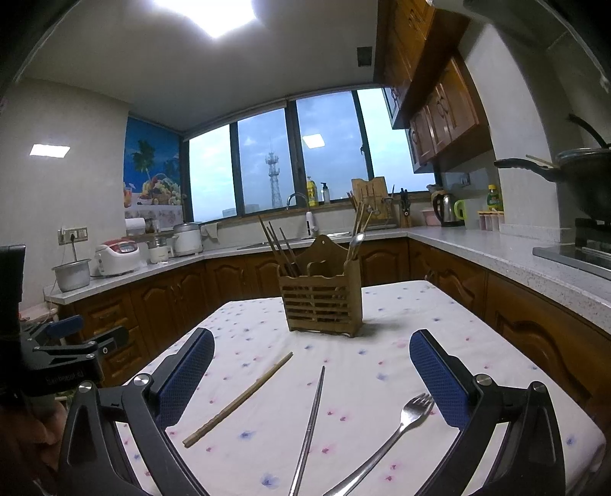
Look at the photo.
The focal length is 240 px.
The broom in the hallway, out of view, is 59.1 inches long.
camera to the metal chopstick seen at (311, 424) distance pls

0.21 m

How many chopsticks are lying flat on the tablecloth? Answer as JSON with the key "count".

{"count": 2}

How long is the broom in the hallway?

59.1 inches

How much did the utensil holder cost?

Can't tell from the photo.

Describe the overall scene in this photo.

This is a kitchen with wooden cabinets, a light countertop and a row of windows looking out on a cloudy sky. In front is a table with a white, spotted cloth, holding a utensil holder, a fork and chopsticks. Dark gripper jaws with blue pads show at the bottom of the view.

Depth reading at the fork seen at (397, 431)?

0.17 m

